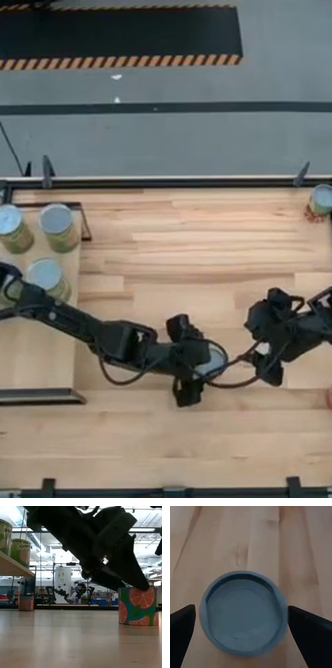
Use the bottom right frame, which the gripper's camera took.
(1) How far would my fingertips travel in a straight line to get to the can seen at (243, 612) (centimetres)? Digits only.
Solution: 0.1
